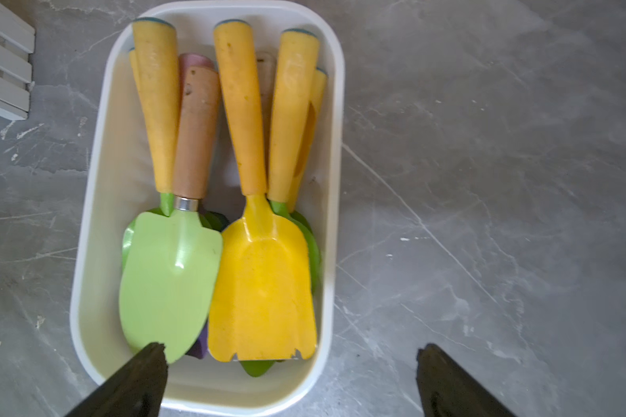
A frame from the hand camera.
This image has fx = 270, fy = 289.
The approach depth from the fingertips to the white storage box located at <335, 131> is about 0.111 meters.
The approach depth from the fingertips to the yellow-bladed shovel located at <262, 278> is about 0.079 meters.
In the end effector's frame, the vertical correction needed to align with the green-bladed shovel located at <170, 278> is 0.041 meters down.
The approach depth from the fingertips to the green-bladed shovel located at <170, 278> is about 0.085 meters.
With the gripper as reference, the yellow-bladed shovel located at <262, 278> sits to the left.
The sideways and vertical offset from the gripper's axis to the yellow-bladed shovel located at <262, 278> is 0.015 meters left and 0.035 meters down.
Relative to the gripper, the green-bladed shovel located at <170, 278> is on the left.
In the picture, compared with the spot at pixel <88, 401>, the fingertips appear higher.
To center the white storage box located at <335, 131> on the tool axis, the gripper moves 0.032 meters right and 0.050 meters up.
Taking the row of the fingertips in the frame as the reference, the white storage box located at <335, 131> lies above it.
